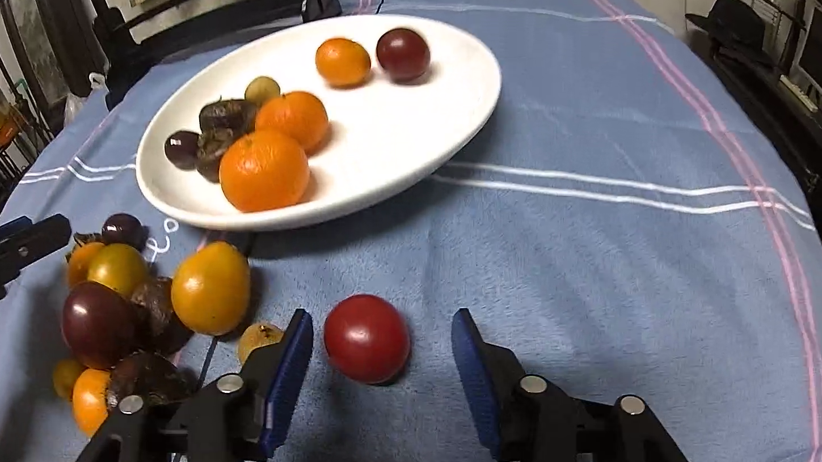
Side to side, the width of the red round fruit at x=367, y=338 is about 3.1 cm.
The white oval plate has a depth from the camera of 20.1 cm.
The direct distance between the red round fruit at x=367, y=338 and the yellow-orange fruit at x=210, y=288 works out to 6.7 cm.
